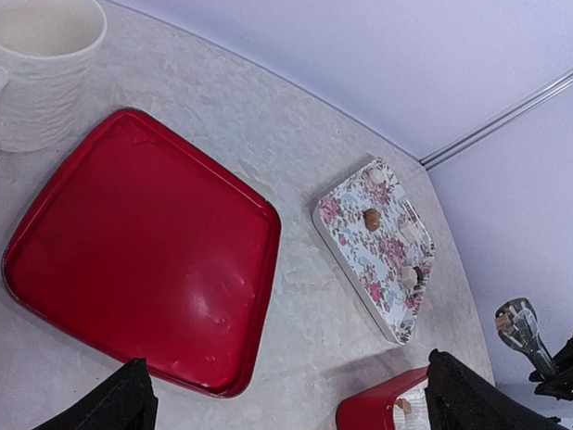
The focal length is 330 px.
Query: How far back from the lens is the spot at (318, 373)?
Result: 11.0 inches
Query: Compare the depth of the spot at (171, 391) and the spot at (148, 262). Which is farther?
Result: The spot at (148, 262)
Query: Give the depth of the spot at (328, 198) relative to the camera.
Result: 16.3 inches
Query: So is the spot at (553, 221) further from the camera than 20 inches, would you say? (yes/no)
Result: Yes
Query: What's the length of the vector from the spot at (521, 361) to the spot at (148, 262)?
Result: 34.9 inches
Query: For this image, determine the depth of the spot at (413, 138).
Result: 31.3 inches
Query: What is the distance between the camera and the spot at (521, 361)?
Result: 24.9 inches
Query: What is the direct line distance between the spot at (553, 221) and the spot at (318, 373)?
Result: 29.8 inches
